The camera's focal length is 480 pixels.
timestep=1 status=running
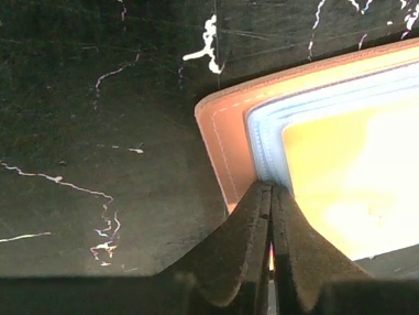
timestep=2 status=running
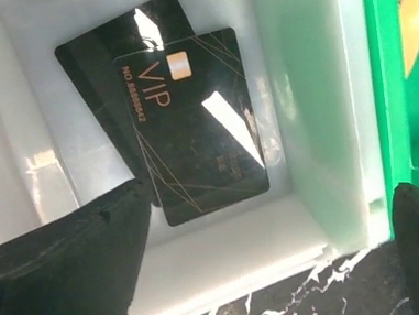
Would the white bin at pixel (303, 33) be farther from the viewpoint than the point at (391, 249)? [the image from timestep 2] no
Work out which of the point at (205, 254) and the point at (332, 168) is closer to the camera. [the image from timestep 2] the point at (332, 168)
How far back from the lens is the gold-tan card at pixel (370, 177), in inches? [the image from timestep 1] approximately 5.6 inches
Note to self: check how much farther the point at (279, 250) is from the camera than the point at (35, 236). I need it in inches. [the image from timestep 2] approximately 4.4 inches
